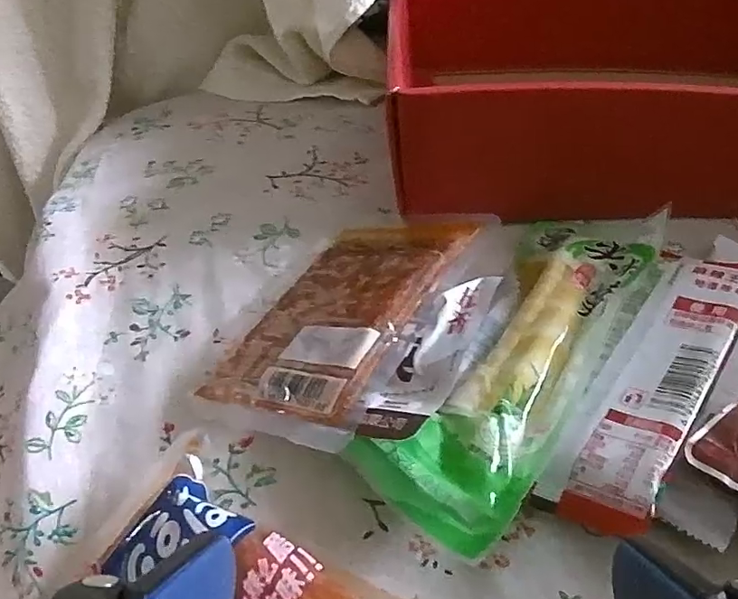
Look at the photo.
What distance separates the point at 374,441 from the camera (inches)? The photo places the point at 374,441 at a depth of 8.2 in.
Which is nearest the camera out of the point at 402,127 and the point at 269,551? Comparing how far the point at 402,127 and the point at 269,551 are from the camera, the nearer is the point at 269,551.
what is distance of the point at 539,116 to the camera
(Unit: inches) The z-distance from the camera to the point at 539,116 is 10.3 in.
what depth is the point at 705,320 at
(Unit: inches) Seen from the camera, the point at 705,320 lies at a depth of 8.6 in.
